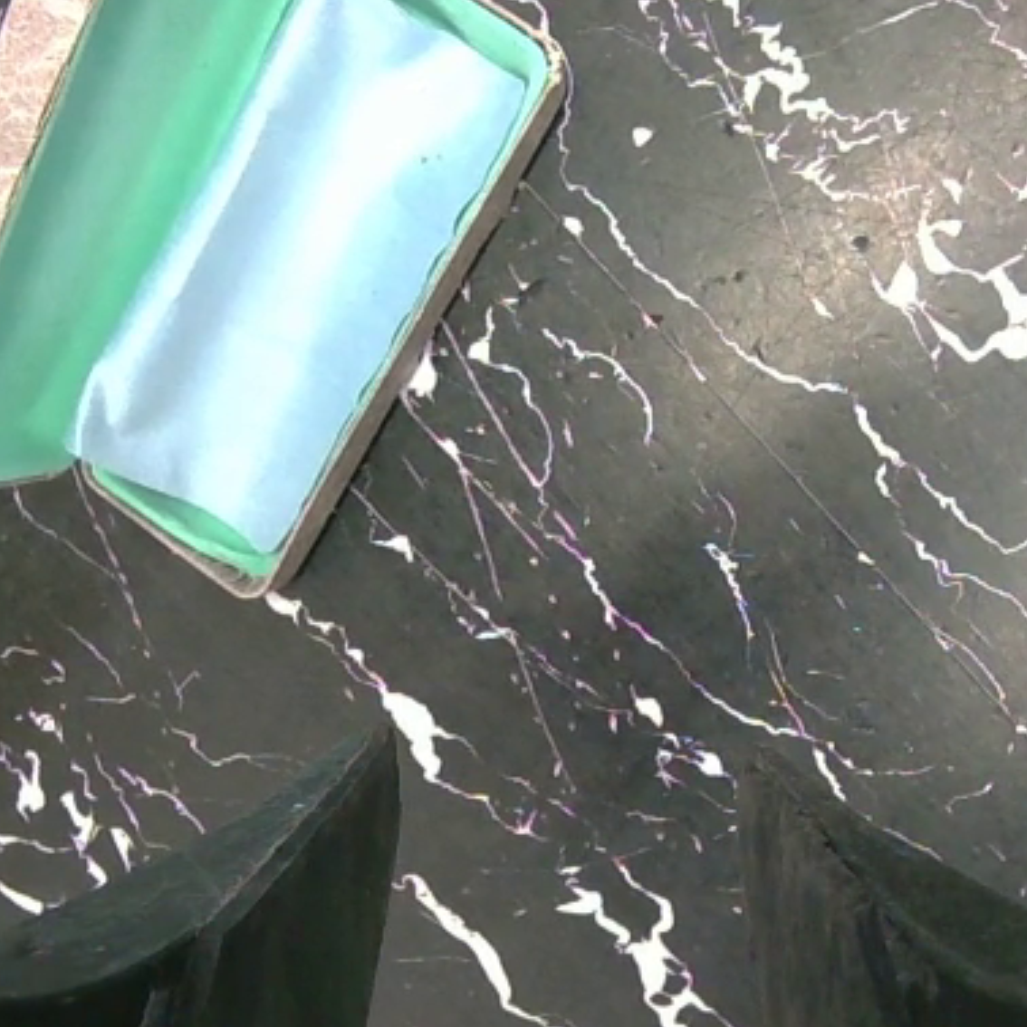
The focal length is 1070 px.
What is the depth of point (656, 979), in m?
0.309
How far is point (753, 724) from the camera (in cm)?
28.7
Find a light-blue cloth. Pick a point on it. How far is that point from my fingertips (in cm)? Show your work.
Where the fingertips would meet: at (554, 759), depth: about 14.9 cm
Light-blue cloth: at (240, 365), depth: about 28.3 cm
Ahead = object depth - fingertip depth = 28.3 - 14.9 = 13.4 cm
Right of the fingertips: about -8.5 cm
Down from the fingertips: about -8.8 cm
Straight-line distance = sqrt(ahead^2 + right^2 + down^2) = sqrt(13.4^2 + (-8.5)^2 + (-8.8)^2) = 18.1 cm
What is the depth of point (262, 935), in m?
0.088
